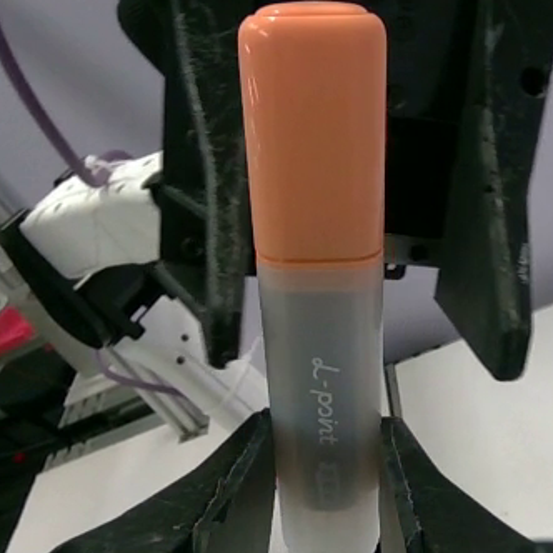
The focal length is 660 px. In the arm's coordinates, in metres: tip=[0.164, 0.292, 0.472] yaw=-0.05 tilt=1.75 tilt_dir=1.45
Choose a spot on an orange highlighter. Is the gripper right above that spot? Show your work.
Orange highlighter: pixel (310, 57)
Spot straight below the gripper: (327, 428)
Gap right in the image: about 0.030 m, ignoring height (the point only appears left of the landing spot because of the viewpoint)
Gap up in the image: about 0.006 m
Image right, in the arm's axes = (cos(yaw), sin(yaw)) = (cos(-0.05), sin(-0.05)) = (0.999, -0.050)
Image up, in the arm's axes = (-sin(yaw), cos(yaw)) = (0.050, 0.999)
Move = gap right * image right + gap up * image up = 0.030 * (0.999, -0.050) + 0.006 * (0.050, 0.999) = (0.030, 0.004) m
New position = tip + move = (0.164, 0.292) + (0.030, 0.004) = (0.194, 0.296) m
Distance to move = sqrt(0.030^2 + 0.004^2) = 0.030 m
Lined up (within 0.02 m)? 0.030 >= 0.02, so no
